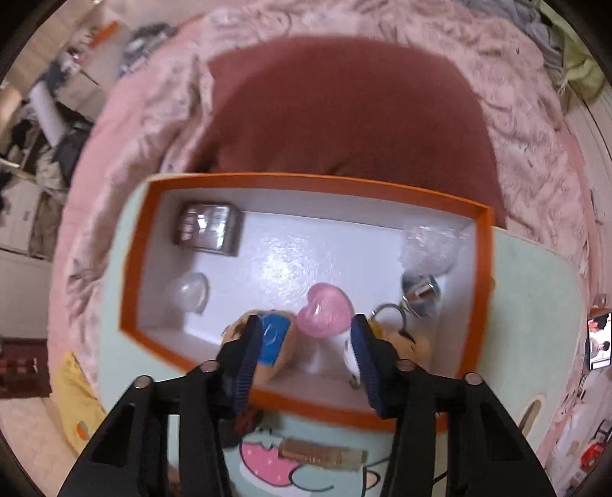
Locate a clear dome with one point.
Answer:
(189, 294)

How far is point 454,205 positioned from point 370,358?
93 millimetres

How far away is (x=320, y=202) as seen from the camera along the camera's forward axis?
0.494 feet

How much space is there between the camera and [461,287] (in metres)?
0.12

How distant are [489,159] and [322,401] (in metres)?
0.23

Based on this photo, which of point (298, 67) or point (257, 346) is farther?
point (298, 67)

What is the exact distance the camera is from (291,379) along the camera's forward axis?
14.9cm

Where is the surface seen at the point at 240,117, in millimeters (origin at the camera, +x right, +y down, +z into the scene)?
(-56, -121, 168)

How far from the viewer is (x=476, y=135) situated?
0.14 metres

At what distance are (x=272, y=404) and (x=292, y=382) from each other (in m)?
0.04

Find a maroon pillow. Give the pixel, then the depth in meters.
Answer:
(344,111), 0.142 meters

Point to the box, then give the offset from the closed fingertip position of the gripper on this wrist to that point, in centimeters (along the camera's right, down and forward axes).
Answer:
(314, 182), offset (0.4, -8.0, -0.2)

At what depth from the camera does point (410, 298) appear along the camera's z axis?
0.16 meters

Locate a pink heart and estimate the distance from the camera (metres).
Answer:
(325, 310), 0.172 metres

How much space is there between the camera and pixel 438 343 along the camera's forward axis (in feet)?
0.48

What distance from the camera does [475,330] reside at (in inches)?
3.87

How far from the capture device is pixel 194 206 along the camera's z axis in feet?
0.62

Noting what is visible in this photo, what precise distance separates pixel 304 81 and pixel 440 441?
12.52 inches

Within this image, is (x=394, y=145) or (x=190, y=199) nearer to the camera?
(x=394, y=145)

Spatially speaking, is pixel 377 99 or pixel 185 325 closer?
pixel 377 99

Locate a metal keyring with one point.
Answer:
[419, 291]

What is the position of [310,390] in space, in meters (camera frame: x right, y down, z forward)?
(0.003, 0.083, 0.133)

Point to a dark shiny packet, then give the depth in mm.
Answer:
[207, 229], 184 mm
